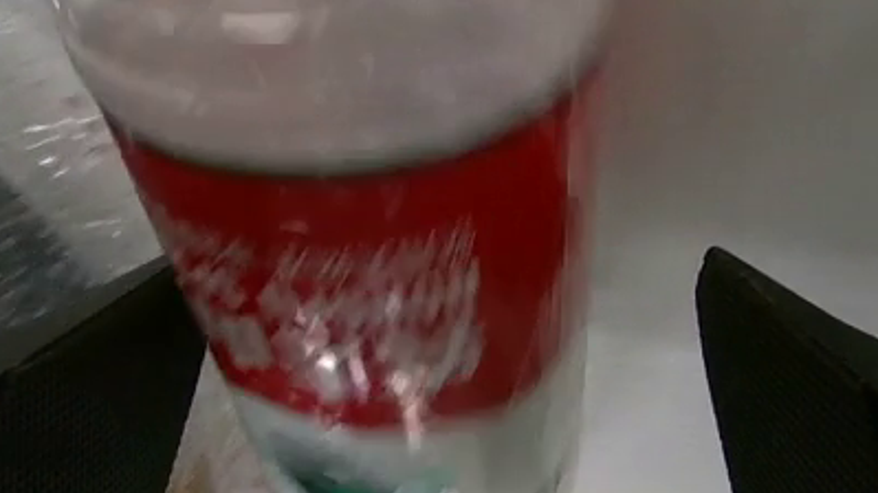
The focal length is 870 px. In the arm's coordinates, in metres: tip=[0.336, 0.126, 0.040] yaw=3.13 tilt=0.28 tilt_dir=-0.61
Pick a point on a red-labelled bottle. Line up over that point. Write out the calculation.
Red-labelled bottle: at (364, 260)
Spot straight below the gripper: (454, 258)
Error right in the picture: about 0.001 m
Error up in the picture: about 0.040 m
Picture right, in the arm's axes = (cos(yaw), sin(yaw)) = (cos(3.13), sin(3.13)) = (-1.000, 0.012)
Picture up, in the arm's axes = (-sin(yaw), cos(yaw)) = (-0.012, -1.000)
Move = error right * picture right + error up * picture up = 0.001 * (-1.000, 0.012) + 0.040 * (-0.012, -1.000) = (-0.001, -0.040) m
Goal = tip + move = (0.336, 0.126) + (-0.001, -0.040) = (0.335, 0.086) m
Distance to move = sqrt((-0.001)^2 + (-0.040)^2) = 0.040 m
Already lined up (within 0.02 m)? 0.040 >= 0.02, so no
